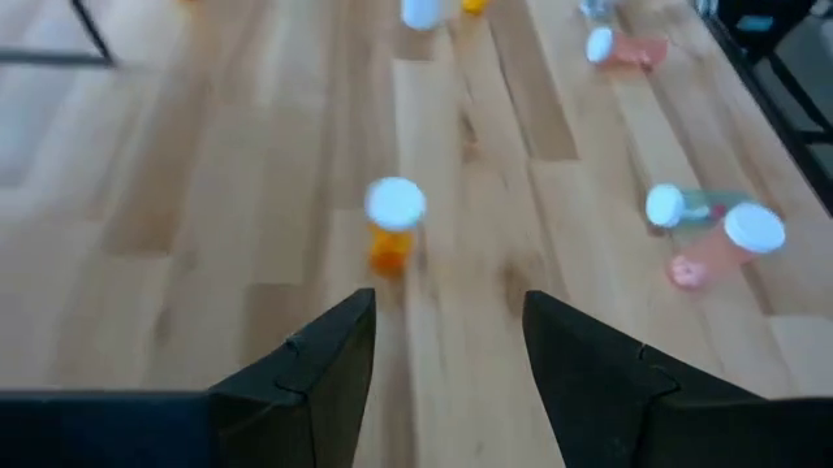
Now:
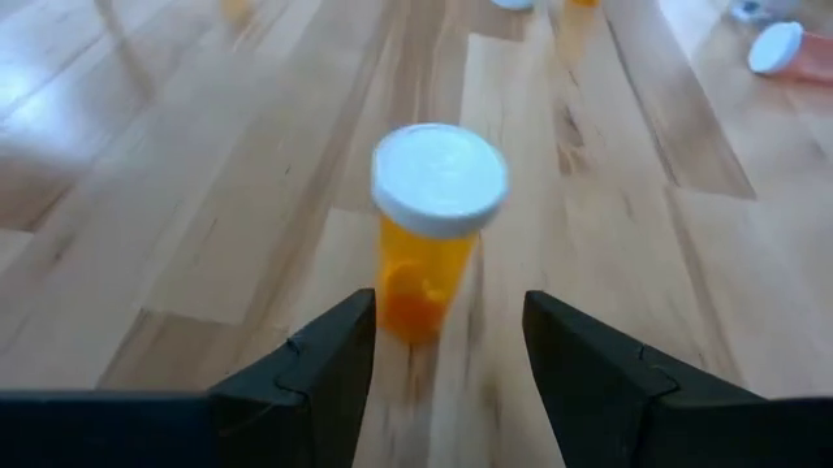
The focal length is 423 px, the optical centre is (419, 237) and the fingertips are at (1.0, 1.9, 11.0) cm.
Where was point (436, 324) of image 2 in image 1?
[402, 262]
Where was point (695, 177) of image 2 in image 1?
[544, 151]
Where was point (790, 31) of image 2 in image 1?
[606, 35]
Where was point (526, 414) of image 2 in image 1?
[455, 303]
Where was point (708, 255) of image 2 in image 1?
[549, 202]
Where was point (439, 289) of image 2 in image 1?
[401, 248]
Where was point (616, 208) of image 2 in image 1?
[496, 182]
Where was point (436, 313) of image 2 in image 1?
[401, 257]
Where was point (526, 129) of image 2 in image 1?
[440, 136]
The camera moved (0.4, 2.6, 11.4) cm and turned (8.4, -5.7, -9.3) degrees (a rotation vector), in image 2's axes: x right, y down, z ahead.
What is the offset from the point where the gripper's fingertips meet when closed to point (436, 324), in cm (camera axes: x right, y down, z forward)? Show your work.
In image 1: (402, 262)
Lens distortion: small
Without the rotation = (402, 262) rotated by (-8.4, 5.7, 9.3) degrees = (435, 325)
Disparity in x = 435 - 436 = -1 px, too small to triangulate
Estimated depth ≈ 12.3 cm
Right of the camera = (x - centre x) · depth / focal length = (436 - 419) · 12.3 / 423 = 0.5 cm
Down from the camera = (y - centre y) · depth / focal length = (324 - 237) · 12.3 / 423 = 2.5 cm
From the fingertips = (right, down, depth) - fingertips = (0.5, 2.5, 12.3) - (1.0, 1.9, 11.0) = (-0.5, 0.6, 1.3) cm
Between the fingers? maybe
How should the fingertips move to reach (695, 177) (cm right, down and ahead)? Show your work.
In image 1: (544, 151)
Lens distortion: small
Without the rotation = (544, 151) rotated by (-8.4, 5.7, 9.3) degrees = (596, 237)
Disparity in x = 596 - 695 = -99 px
Pixels from centre = 596 - 419 = 177 px
Depth = (focal length · move right - pixels from centre · move ahead) / disparity = (423 · 0.4 - 177 · 11.4) / (-99) = (169.2 - 2017.8) / (-99) = -1848.6 / (-99) = 18.7 cm
Right of the camera ≈ 12.4 cm
Down from the camera ≈ -2.7 cm
From the fingertips = (right, down, depth) - fingertips = (12.4, -2.7, 18.7) - (1.0, 1.9, 11.0) = (11.4, -4.6, 7.7) cm
Between the fingers? no
